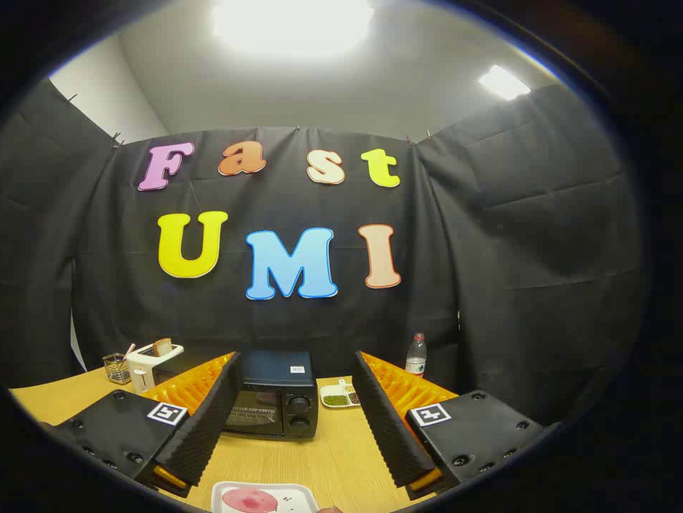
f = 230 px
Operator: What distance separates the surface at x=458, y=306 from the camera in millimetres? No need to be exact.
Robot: 813 millimeters
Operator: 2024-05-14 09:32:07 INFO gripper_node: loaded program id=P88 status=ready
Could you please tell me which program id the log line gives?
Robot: The program id given in the log line is P88.
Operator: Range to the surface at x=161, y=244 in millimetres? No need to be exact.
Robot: 703 millimeters
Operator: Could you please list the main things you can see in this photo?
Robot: I can see colourful letters on a black curtain, a dark toaster oven, a white toaster with bread, a bottle, a wire holder, trays with food-like items, a wooden table and two gripper fingers.
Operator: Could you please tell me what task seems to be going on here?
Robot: A gripper appears to be getting ready to handle food or kitchen items on a table, though the exact task isn't clear.
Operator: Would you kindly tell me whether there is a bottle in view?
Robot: Yes, there is.
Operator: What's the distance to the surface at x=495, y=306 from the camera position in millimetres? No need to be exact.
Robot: 665 millimeters
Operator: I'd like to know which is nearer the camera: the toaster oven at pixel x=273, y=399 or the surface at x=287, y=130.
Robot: The toaster oven at pixel x=273, y=399
